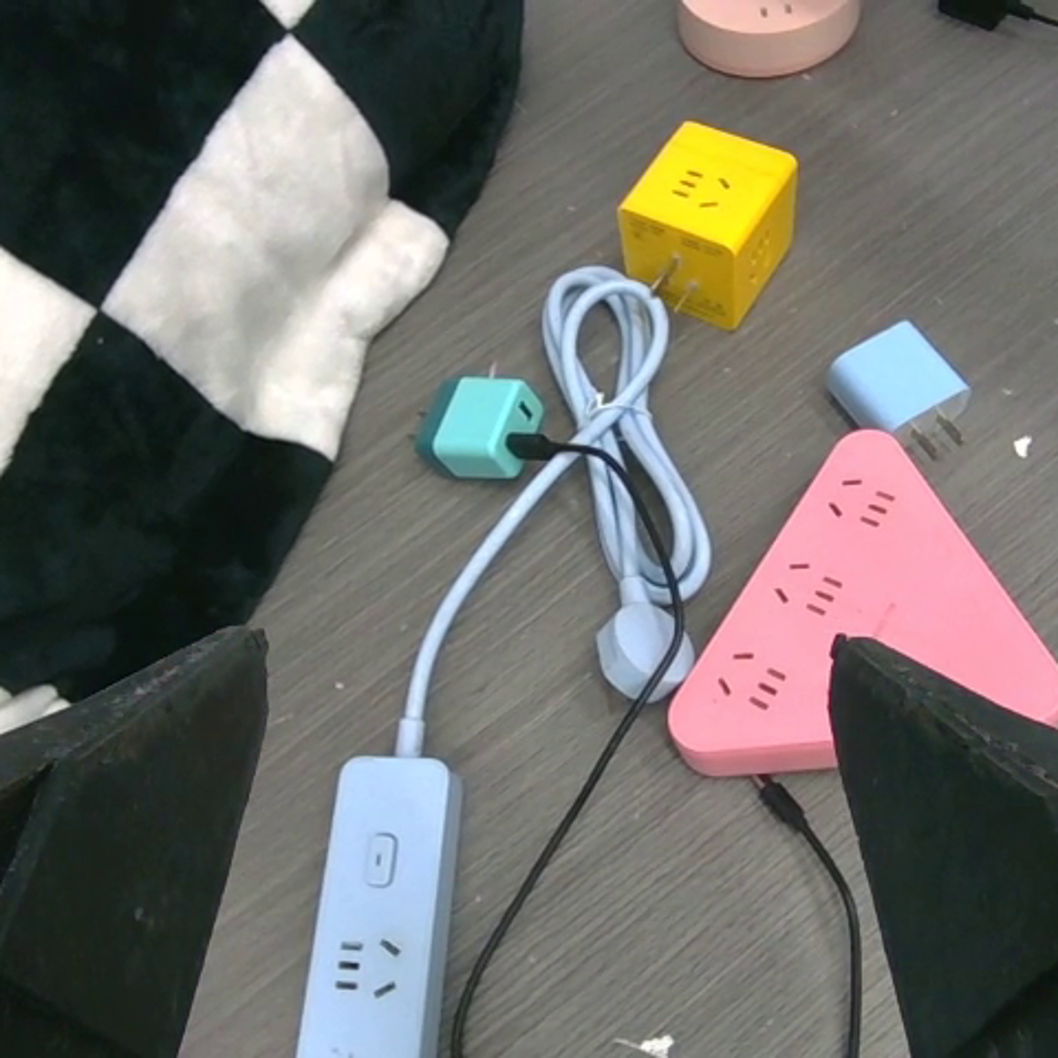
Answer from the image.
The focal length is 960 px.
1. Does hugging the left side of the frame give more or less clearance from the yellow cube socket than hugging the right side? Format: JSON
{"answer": "more"}
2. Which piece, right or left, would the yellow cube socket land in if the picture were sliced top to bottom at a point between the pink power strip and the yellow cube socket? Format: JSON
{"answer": "left"}
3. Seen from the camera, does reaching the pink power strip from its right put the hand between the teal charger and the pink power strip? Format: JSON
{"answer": "no"}
